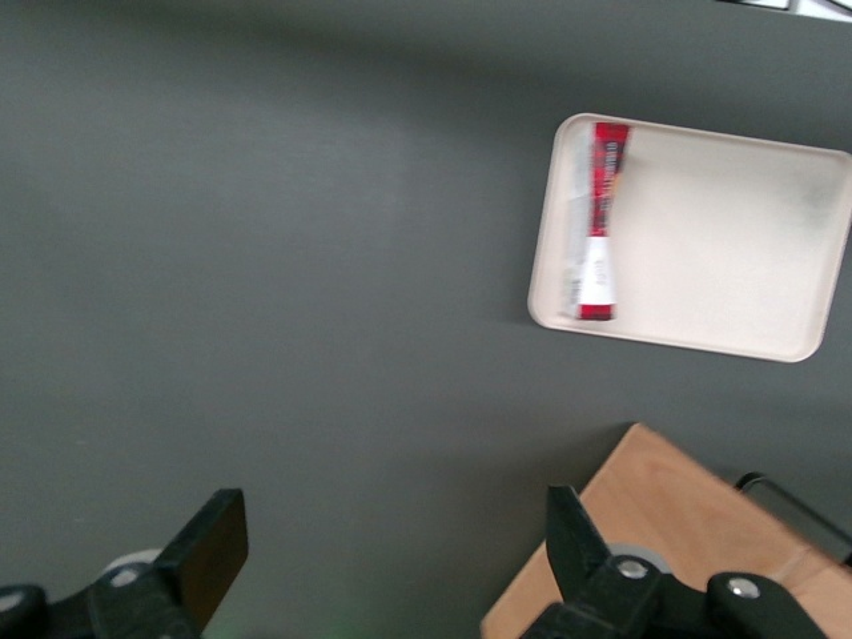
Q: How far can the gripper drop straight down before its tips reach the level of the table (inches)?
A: 20.1
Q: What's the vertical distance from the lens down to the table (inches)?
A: 26.2
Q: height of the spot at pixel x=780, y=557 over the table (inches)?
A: 11.4
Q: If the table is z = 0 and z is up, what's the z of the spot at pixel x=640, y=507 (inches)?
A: 5.2
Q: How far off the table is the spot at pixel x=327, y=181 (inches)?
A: 0.0
